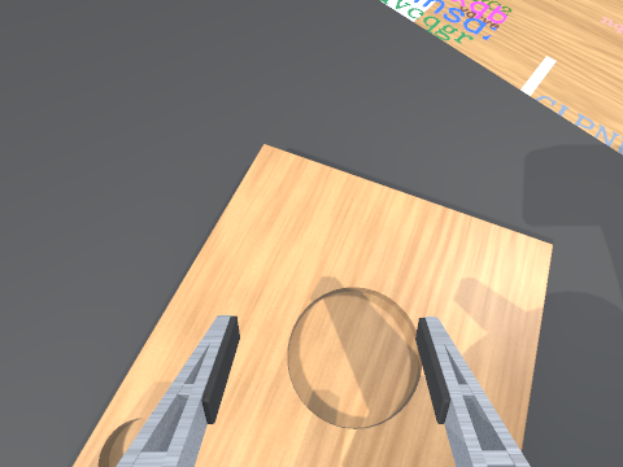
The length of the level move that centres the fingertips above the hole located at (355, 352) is 10 mm.
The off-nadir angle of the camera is 24 deg.
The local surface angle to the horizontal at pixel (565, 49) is 0 deg.
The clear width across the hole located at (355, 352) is 48 mm.
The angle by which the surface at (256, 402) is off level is 0 deg.
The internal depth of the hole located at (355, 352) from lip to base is 6 mm.
